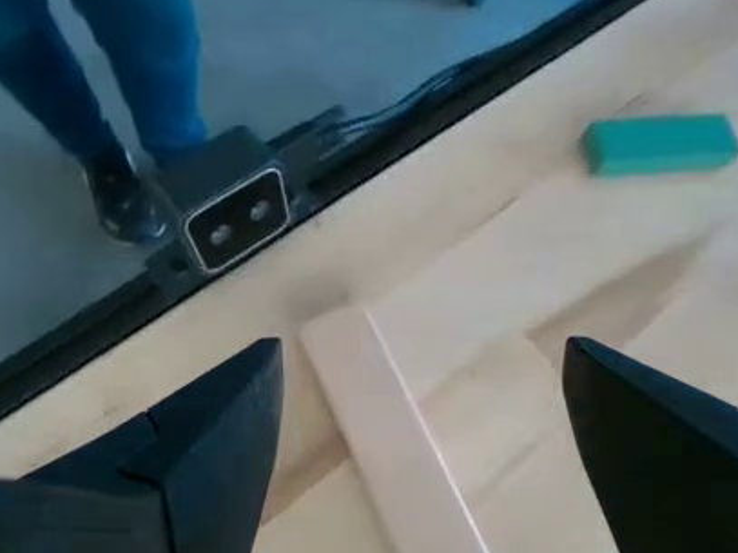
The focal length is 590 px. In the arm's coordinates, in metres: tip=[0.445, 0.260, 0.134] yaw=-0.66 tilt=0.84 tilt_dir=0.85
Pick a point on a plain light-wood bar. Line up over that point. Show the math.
Plain light-wood bar: pixel (399, 441)
Going straight down, the gripper lands at: (381, 461)
Error right in the picture: about 0.007 m
Error up in the picture: about 0.008 m
Picture right, in the arm's axes = (cos(yaw), sin(yaw)) = (cos(-0.66), sin(-0.66)) = (0.790, -0.613)
Picture up, in the arm's axes = (-sin(yaw), cos(yaw)) = (0.613, 0.790)
Move = error right * picture right + error up * picture up = 0.007 * (0.790, -0.613) + 0.008 * (0.613, 0.790) = (0.010, 0.002) m
Target = tip + move = (0.445, 0.260) + (0.010, 0.002) = (0.455, 0.262) m
Length of the move = sqrt(0.010^2 + 0.002^2) = 0.010 m
Lined up already (within 0.02 m)? 0.010 < 0.02, so yes
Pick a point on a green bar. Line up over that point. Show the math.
Green bar: pixel (660, 144)
Going straight down, the gripper lands at: (381, 461)
Error right in the picture: about 0.137 m
Error up in the picture: about 0.149 m
Picture right, in the arm's axes = (cos(yaw), sin(yaw)) = (cos(-0.66), sin(-0.66)) = (0.790, -0.613)
Picture up, in the arm's axes = (-sin(yaw), cos(yaw)) = (0.613, 0.790)
Move = error right * picture right + error up * picture up = 0.137 * (0.790, -0.613) + 0.149 * (0.613, 0.790) = (0.200, 0.034) m
Target = tip + move = (0.445, 0.260) + (0.200, 0.034) = (0.645, 0.294) m
Length of the move = sqrt(0.200^2 + 0.034^2) = 0.203 m
Lined up already (within 0.02 m)? 0.203 >= 0.02, so no
